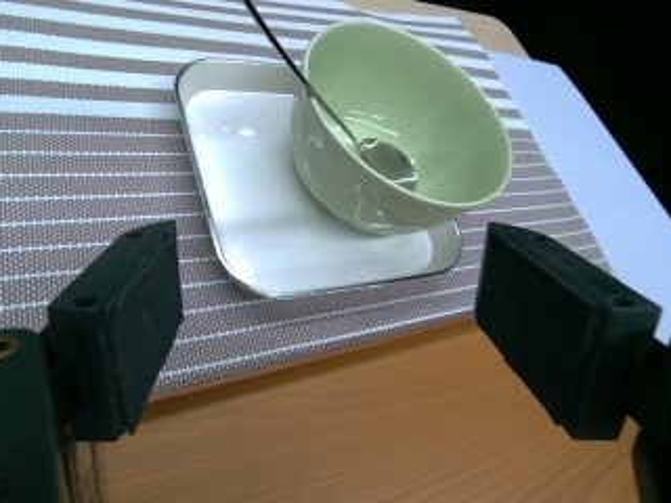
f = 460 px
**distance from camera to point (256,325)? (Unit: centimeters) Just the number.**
21

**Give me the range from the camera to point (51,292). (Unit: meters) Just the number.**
0.18

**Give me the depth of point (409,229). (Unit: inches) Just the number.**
9

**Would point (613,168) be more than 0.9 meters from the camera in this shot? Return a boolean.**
false

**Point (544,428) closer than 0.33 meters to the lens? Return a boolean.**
true

